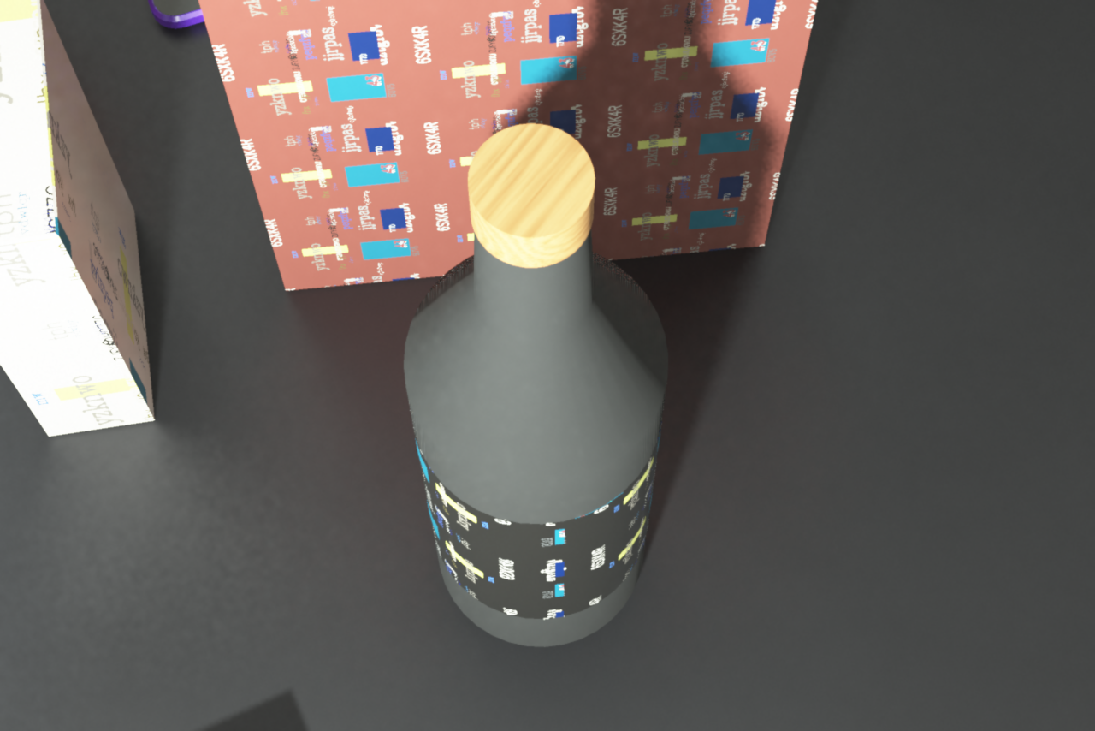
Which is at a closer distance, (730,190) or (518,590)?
(518,590)

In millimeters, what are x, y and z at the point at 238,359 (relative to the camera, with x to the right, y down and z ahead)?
(-118, -2, 804)

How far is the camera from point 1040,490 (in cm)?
78.3

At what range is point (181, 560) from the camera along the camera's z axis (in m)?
0.775

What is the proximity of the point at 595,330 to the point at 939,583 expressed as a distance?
0.265 m

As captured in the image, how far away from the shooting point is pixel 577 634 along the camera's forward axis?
756 millimetres

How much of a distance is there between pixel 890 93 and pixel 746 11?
206 mm

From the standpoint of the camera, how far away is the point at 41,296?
26.73 inches

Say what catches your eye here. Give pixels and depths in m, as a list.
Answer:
- bottle (536, 401): 0.565 m

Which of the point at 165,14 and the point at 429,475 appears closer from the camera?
the point at 429,475

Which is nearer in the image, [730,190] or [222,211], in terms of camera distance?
[730,190]

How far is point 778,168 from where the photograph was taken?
2.485ft

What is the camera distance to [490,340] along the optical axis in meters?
0.554

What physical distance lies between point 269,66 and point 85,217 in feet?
0.301

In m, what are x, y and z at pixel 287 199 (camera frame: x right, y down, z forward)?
(-0.092, -0.058, 0.741)

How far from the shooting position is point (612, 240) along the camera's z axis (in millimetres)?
801

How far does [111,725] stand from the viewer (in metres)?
0.752

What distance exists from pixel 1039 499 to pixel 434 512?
0.242 metres
